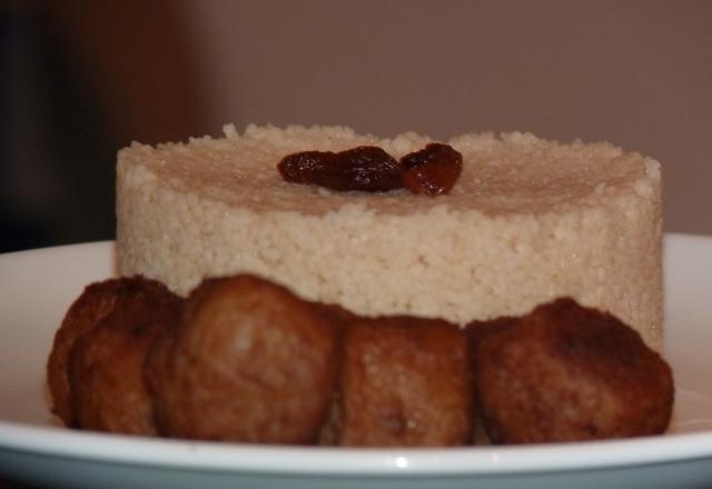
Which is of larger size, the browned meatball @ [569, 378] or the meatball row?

the meatball row

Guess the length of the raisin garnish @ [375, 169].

about 3.3 cm

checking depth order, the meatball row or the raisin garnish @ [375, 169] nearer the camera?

the meatball row

